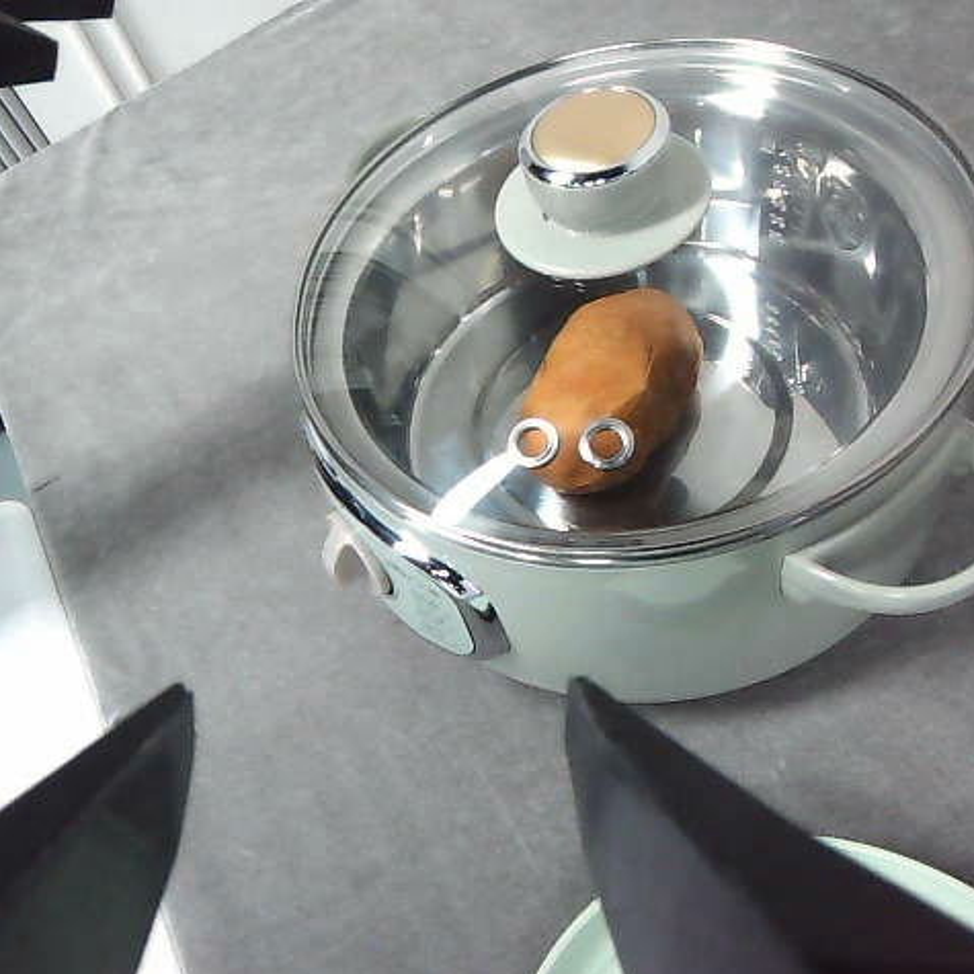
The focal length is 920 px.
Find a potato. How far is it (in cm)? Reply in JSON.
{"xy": [626, 353], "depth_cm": 35.3}
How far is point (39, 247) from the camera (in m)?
0.670
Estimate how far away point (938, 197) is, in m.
0.310
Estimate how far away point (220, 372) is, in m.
0.555
